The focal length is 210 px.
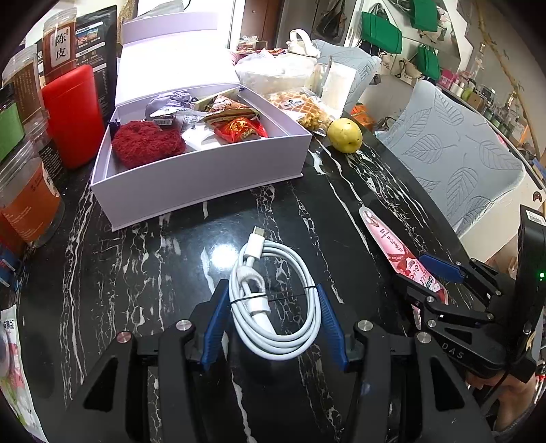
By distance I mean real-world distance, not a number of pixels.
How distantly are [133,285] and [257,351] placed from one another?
0.117m

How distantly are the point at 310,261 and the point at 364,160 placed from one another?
0.223m

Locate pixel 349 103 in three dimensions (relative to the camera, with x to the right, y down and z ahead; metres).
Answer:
(0.262, -0.427, 0.572)

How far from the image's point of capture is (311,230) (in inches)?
7.89

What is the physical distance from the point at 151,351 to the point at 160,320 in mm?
76

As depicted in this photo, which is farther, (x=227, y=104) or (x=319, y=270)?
(x=227, y=104)

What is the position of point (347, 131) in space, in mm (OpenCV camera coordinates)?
(110, -144, 266)

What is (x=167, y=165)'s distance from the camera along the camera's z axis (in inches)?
5.95

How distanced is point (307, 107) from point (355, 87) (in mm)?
412

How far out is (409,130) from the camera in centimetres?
49.3

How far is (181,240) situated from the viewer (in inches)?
6.76

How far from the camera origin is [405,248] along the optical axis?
18.5cm

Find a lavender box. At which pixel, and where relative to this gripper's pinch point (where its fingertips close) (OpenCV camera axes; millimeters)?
(204, 184), offset (-63, -78, 57)

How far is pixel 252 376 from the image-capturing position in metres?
0.117

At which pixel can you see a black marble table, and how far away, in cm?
(143, 272), 14.8 cm

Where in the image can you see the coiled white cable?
(273,300)

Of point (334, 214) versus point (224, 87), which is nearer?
point (334, 214)

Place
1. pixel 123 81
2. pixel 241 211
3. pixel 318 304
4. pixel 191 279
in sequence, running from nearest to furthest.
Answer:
pixel 318 304 → pixel 191 279 → pixel 241 211 → pixel 123 81

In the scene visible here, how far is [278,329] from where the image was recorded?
0.460ft

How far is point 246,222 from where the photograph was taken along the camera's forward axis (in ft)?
0.639

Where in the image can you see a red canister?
[73, 115]
